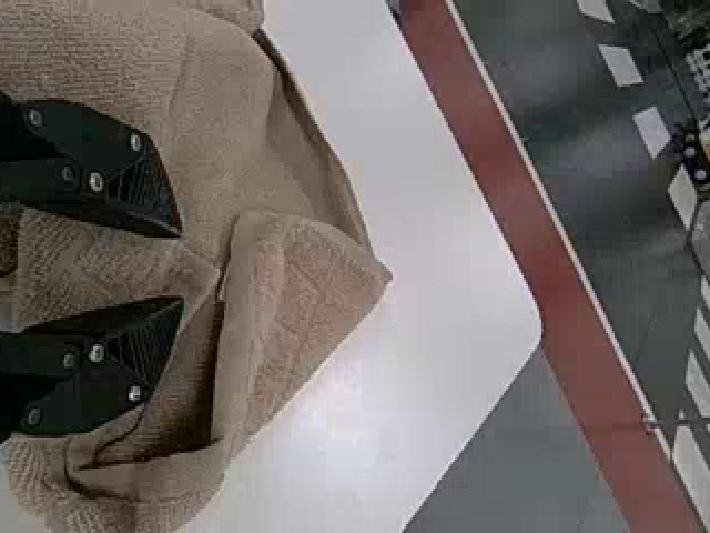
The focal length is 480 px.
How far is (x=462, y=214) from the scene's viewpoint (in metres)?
0.477

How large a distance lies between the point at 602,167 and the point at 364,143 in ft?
13.967

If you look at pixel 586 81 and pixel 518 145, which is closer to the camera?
pixel 518 145

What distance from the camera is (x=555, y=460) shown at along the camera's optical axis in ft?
6.678

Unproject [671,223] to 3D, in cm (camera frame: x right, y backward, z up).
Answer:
(342.9, -524.6, 46.9)

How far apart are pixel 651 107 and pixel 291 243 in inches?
319.49

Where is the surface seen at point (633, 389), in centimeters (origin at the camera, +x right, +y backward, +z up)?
(166.6, -289.7, -73.8)

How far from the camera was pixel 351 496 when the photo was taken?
0.948 ft

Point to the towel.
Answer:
(225,109)

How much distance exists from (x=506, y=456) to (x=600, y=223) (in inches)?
91.60

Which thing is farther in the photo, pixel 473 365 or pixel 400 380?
pixel 473 365

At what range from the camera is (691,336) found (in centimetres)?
423.2

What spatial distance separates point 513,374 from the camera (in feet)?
1.459

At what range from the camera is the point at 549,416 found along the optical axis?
6.949ft

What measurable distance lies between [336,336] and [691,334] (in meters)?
4.964

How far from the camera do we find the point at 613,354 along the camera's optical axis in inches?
112.75

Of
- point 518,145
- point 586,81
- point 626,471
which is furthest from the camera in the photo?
point 586,81

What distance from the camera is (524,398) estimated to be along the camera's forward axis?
6.671ft
